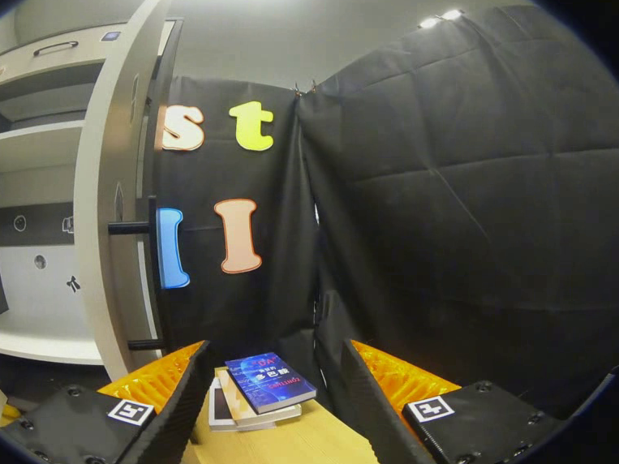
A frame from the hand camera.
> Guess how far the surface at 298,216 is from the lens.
108.0cm
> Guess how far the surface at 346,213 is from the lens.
92.9cm
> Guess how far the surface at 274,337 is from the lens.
104.5cm
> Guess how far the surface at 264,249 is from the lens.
103.8cm
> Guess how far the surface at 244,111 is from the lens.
99.2cm
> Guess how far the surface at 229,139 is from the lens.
94.8cm
